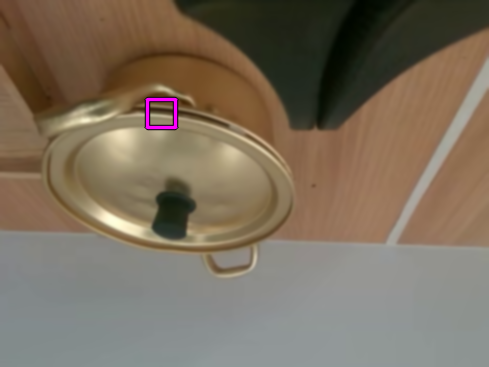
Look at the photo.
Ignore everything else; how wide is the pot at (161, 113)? Best guess: 15.9 cm.
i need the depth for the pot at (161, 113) Close to 21.5 cm.
